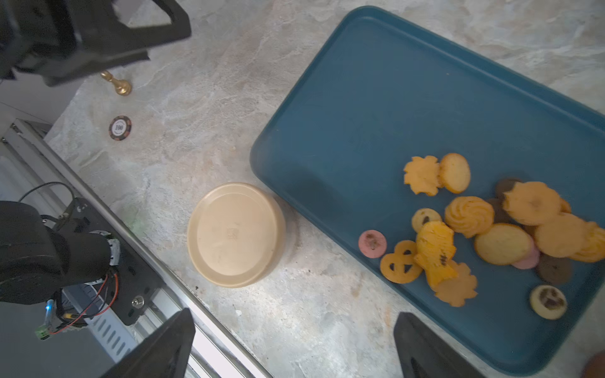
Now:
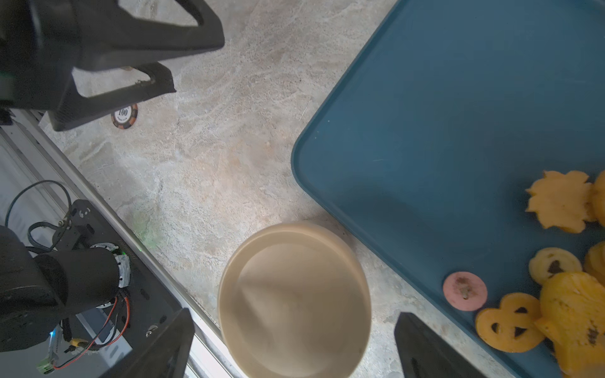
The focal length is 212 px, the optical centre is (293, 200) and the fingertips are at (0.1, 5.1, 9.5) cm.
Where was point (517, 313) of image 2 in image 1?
[405, 254]
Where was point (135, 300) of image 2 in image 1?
[123, 277]
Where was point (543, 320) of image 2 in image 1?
[416, 254]
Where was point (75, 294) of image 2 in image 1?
[74, 268]
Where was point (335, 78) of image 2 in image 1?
[281, 100]
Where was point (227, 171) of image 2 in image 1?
[202, 169]
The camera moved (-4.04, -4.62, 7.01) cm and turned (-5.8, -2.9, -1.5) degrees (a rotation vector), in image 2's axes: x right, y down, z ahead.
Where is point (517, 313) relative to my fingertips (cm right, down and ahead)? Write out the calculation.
In image 1: (405, 254)
Lens distortion: small
With the camera's turn undone = (405, 254) rotated by (5.8, 2.9, 1.5) degrees = (415, 236)
Shift in x = 415 - 517 = -102 px
Pixels from centre = 415 - 293 = 122 px
Depth = (focal length · move right - pixels from centre · move ahead) / shift = (212 · (-4.04) - 122 · 7.01) / (-102) = (-856.48 - 855.22) / (-102) = -1711.7 / (-102) = 16.8 cm
Right of the camera ≈ 17.9 cm
Down from the camera ≈ 8.3 cm
Offset = (right, down, depth) - fingertips = (17.9, 8.3, 16.8) - (0.1, 5.1, 9.5) = (17.8, 3.2, 7.3) cm
Is that point where the fingertips would close? no
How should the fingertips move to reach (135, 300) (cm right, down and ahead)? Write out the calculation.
In image 1: (123, 277)
Lens distortion: small
With the camera's turn undone = (123, 277) rotated by (5.8, 2.9, 1.5) degrees = (143, 247)
Shift in y = 247 - 300 = -53 px
Pixels from centre = 247 - 200 = 47 px
Depth = (focal length · move down - pixels from centre · move ahead) / shift = (212 · (-4.62) - 47 · 7.01) / (-53) = (-979.44 - 329.47) / (-53) = -1308.91 / (-53) = 24.7 cm
Right of the camera ≈ -18.4 cm
Down from the camera ≈ 10.9 cm
Offset = (right, down, depth) - fingertips = (-18.4, 10.9, 24.7) - (0.1, 5.1, 9.5) = (-18.5, 5.8, 15.2) cm
Is that point where the fingertips would close? no
